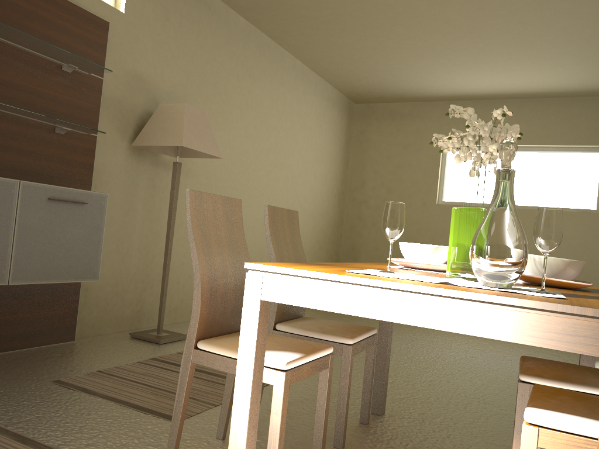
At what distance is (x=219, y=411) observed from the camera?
2.51 meters

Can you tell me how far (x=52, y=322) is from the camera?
344 cm

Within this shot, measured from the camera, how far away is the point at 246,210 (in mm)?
5489

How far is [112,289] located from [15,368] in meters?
1.11

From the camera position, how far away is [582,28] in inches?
184

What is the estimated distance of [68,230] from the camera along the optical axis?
3.09 meters

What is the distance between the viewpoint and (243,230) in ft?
7.30

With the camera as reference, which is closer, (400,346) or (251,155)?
(400,346)

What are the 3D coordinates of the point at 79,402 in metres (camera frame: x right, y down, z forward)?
(-1.04, 0.84, 2.45)

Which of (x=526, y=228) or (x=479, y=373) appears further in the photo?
(x=526, y=228)

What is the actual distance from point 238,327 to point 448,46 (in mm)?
4345

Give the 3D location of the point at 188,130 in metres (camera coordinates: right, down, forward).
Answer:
(-0.81, -0.69, 3.79)

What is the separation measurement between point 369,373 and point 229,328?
0.85 metres

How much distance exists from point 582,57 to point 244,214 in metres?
3.83

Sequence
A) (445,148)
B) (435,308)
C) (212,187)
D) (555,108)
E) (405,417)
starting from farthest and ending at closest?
1. (555,108)
2. (212,187)
3. (405,417)
4. (445,148)
5. (435,308)

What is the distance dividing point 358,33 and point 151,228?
2.86 metres

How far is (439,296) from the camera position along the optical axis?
1.28 metres

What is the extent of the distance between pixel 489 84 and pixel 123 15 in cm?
449

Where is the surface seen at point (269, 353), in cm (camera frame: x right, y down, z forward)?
(-10, 44, 176)

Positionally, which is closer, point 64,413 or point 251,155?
point 64,413

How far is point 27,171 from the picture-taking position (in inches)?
126

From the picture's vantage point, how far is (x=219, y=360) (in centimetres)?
182

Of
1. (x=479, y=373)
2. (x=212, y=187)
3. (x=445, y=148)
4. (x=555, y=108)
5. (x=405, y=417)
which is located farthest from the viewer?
(x=555, y=108)
